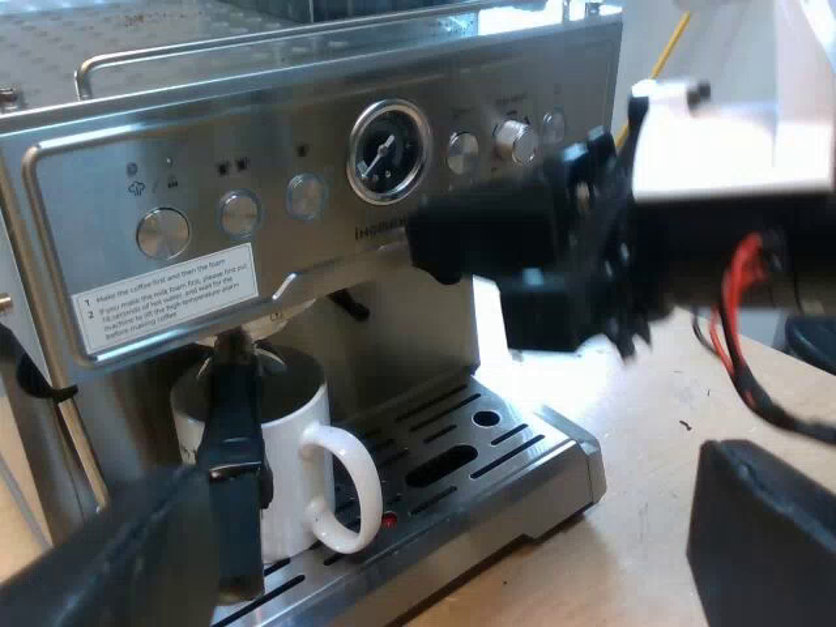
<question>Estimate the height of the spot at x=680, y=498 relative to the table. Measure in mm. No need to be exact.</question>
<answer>0</answer>
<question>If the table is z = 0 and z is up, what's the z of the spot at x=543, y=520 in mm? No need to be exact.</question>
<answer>27</answer>
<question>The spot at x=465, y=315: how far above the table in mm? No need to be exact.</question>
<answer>101</answer>
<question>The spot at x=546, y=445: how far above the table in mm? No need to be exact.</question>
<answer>59</answer>
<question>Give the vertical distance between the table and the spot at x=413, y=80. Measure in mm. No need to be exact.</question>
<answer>310</answer>
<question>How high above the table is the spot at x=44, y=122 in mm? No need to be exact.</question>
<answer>319</answer>
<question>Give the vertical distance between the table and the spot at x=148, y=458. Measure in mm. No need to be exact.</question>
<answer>104</answer>
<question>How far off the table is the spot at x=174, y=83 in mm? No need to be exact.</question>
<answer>323</answer>
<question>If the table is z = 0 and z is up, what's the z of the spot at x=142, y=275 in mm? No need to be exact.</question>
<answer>261</answer>
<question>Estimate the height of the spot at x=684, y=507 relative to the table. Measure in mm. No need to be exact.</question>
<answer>0</answer>
